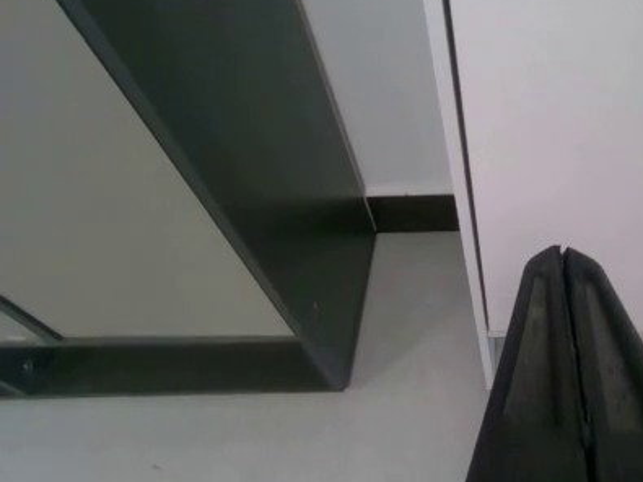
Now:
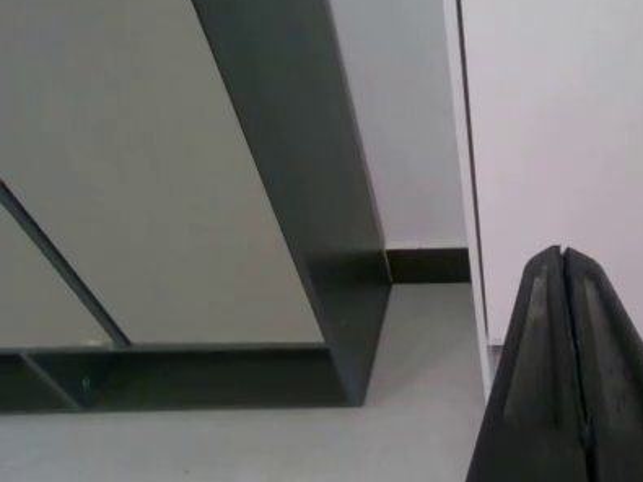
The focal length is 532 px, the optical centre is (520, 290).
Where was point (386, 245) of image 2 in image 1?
[366, 191]
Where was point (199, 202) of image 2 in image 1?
[100, 188]
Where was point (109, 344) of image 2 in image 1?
[36, 339]
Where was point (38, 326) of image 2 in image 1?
out of view
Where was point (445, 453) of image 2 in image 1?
[442, 444]
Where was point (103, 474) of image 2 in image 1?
[62, 469]
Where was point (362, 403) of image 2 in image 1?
[346, 384]
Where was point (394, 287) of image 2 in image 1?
[379, 237]
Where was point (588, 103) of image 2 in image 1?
[634, 58]
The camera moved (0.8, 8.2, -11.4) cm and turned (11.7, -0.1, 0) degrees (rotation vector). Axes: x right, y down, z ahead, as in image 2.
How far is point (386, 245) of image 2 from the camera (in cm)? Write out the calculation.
In image 1: (366, 191)
Lens distortion: small
Without the rotation = (366, 191) rotated by (-11.7, 0.1, 0) degrees = (370, 301)
Shift in y = 301 - 245 = 56 px
Pixels from centre = 301 - 290 = 11 px
Depth = (focal length * move down - pixels from centre * move ahead) / shift = (532 * 8.2 - 11 * (-11.4)) / 56 = (4362.4 - (-125.4)) / 56 = 4487.8 / 56 = 80.1 cm
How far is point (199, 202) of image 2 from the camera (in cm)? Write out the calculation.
In image 1: (100, 188)
Lens distortion: too large to triangulate
Depth ~ 46.8 cm
